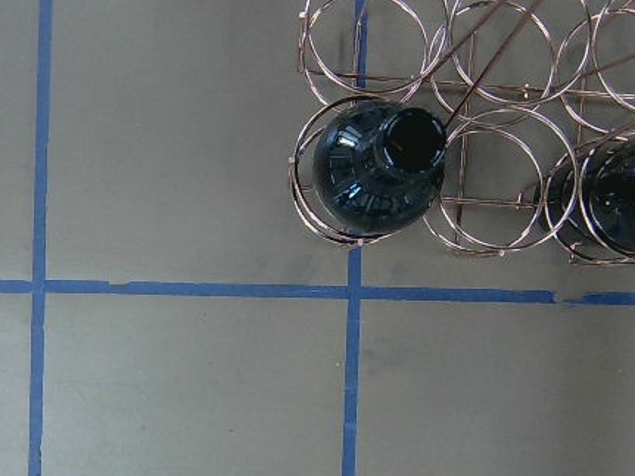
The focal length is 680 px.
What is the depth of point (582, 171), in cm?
41.7
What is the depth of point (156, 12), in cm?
52.3
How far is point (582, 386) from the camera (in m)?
0.527
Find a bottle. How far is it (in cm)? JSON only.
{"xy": [380, 152], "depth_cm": 27.4}
